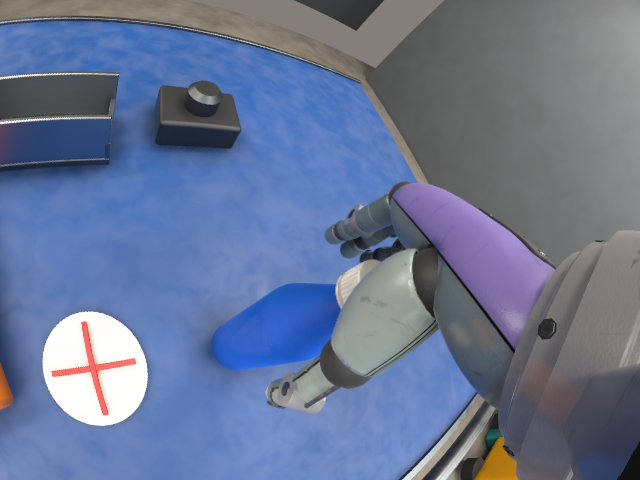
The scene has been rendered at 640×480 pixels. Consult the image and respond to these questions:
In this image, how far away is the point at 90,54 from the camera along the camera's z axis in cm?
31.3

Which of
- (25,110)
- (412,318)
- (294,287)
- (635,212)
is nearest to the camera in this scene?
(412,318)

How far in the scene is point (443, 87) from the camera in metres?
2.503

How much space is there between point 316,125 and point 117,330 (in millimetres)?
519

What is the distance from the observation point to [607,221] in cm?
147.2

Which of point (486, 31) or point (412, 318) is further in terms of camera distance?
point (486, 31)

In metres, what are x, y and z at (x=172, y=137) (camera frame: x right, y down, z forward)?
(-0.197, -0.137, 0.333)

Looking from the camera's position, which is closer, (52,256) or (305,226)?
(52,256)

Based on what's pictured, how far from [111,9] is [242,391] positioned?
284.1 cm

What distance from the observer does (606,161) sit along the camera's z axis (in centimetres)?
141.8

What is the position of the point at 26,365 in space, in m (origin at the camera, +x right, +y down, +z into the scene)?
(-0.274, 0.117, 0.147)

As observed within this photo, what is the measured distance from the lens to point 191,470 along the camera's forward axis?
197 mm

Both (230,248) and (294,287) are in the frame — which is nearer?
(294,287)

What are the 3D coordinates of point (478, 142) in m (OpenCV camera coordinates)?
(1.500, -0.923, 2.326)

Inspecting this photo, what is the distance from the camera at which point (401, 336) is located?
8.0 centimetres

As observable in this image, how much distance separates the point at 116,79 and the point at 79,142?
95mm

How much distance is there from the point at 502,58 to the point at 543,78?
1.499 ft

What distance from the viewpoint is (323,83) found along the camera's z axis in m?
0.696

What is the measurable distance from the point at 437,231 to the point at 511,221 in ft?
8.797

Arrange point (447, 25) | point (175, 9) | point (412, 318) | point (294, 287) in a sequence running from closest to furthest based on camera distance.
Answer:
1. point (412, 318)
2. point (294, 287)
3. point (175, 9)
4. point (447, 25)

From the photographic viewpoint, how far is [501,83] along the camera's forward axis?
2.030 m

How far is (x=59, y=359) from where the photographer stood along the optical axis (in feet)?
0.559

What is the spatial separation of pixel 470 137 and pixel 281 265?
2.704 metres
